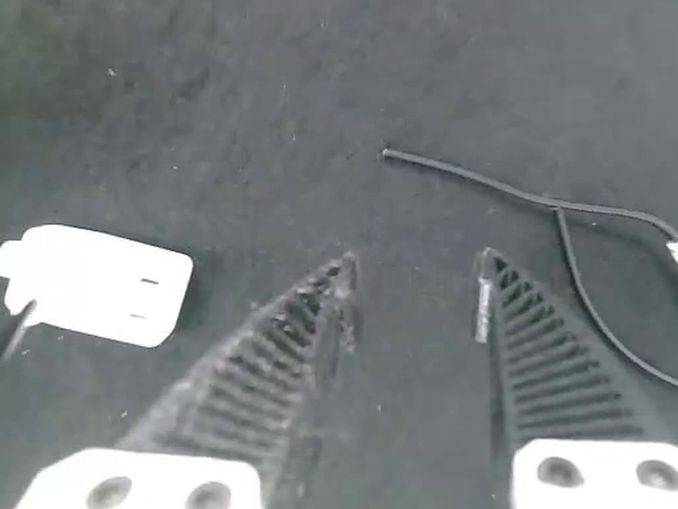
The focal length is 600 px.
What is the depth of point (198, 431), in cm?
8.2
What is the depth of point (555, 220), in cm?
24.3
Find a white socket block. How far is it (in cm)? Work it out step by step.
Location: (93, 284)
Edge pixels: (81, 331), (101, 233)
Size in the image = sqrt((101 - 81)**2 + (331 - 233)**2) = 100 px
Actual size ~ 3.3 cm
Distance = focal length * actual size / size in the image = 600 * 3.3 / 100 = 19.8 cm
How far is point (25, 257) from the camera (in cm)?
19.5
